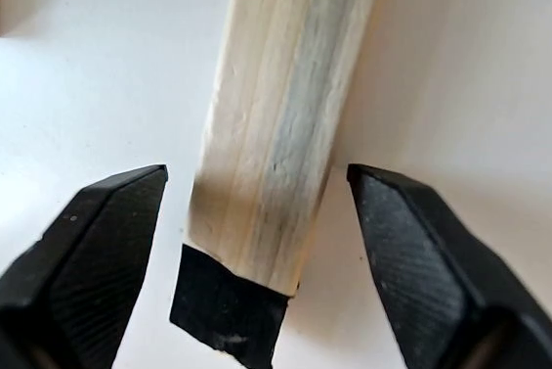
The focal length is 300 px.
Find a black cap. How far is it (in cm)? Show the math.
Pixel: (230, 312)
Opposite edges: (177, 285), (277, 337)
Size in the image = √((277 - 177)² + (337 - 285)²) = 113 px
True size ≈ 3.7 cm
Depth = focal length · true size / size in the image = 300 · 3.7 / 113 = 9.8 cm
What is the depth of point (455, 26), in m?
0.08
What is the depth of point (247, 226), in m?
0.09
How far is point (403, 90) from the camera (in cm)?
8.8
